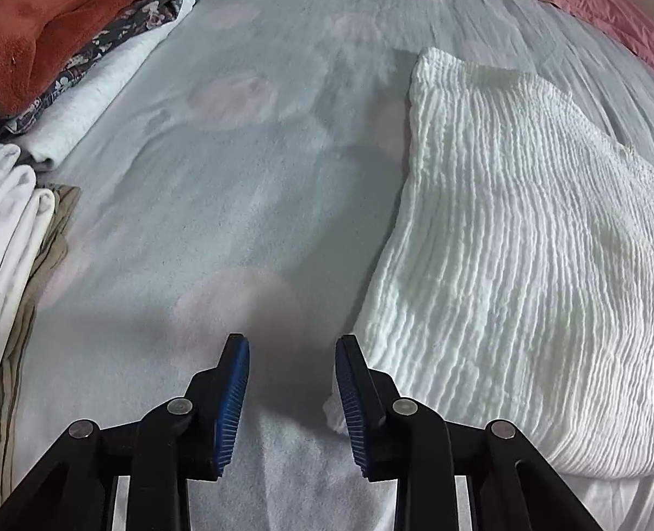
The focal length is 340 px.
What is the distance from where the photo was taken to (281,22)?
29.3 centimetres

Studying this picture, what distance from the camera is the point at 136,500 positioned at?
44 mm

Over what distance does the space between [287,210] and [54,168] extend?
0.201m

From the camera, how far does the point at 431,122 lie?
21.2cm

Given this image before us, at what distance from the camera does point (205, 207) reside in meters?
0.193

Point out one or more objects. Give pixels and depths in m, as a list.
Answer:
- white ribbed garment (535, 280): 0.156 m
- bed cover (235, 192): 0.197 m

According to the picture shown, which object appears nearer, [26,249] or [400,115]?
[26,249]

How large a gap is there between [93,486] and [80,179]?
0.235m

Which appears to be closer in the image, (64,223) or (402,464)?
(402,464)

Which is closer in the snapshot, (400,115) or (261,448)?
(261,448)

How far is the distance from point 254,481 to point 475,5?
60.6 cm

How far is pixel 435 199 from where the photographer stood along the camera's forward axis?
18.2cm

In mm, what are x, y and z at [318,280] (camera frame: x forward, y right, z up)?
(177, -4, -8)

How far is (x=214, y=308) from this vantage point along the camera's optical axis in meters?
0.168

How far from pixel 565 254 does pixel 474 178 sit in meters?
0.073

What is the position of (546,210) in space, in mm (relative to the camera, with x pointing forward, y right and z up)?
(172, 136, 32)

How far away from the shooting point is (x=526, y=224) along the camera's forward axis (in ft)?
0.542

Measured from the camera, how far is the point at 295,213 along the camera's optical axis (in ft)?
0.633
